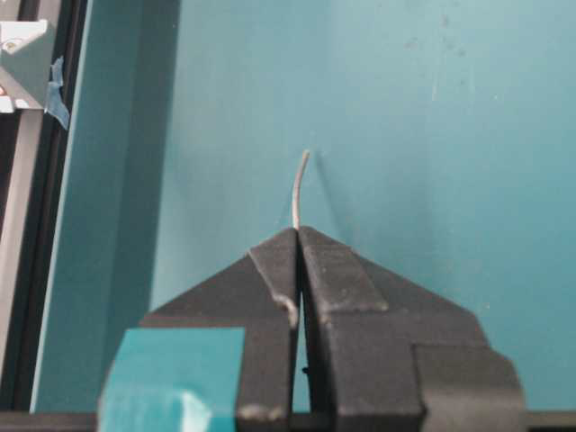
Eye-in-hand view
> Camera distance of the surface at [60, 178]? Answer in a sentence.
I'd estimate 19.2 centimeters.
> How far away from the viewer does the surface at [336, 157] sit? Answer in a sentence.
I'd estimate 21.4 centimeters.
> Work out how far the surface at [40, 325] is from the surface at [60, 178]. Answer in a sentence.
It comes to 4.8 centimeters.
> i need the depth for the surface at [40, 325]
Answer in a sentence.
The surface at [40, 325] sits about 18.1 centimeters away.
> How distant is the surface at [546, 193] from the surface at [445, 132]? Answer in a sentence.
They're about 4.2 centimeters apart.
> Give me the range from the camera to the surface at [546, 193]. Answer in a sentence.
I'd estimate 21.1 centimeters.
> What is the depth value of the surface at [548, 154]? Tell me briefly.
Close to 21.5 centimeters.
